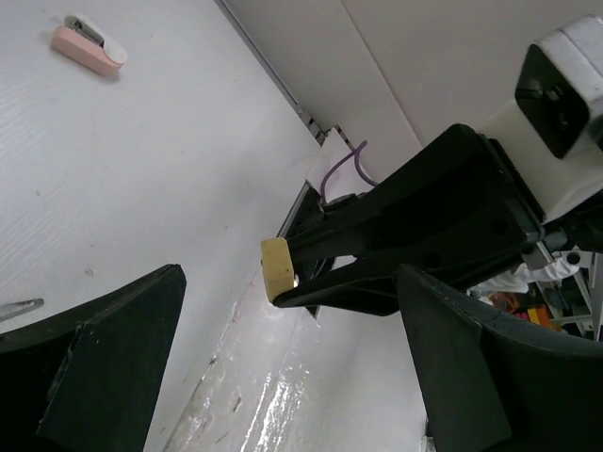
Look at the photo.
When point (287, 115) and the pinkish eraser at (88, 47) are compared by distance to the camera, the closer is the pinkish eraser at (88, 47).
The distance between the lens and point (413, 25) is 62.4 centimeters.
Relative to the camera, point (444, 325) sits at a depth of 9.9 centimeters.
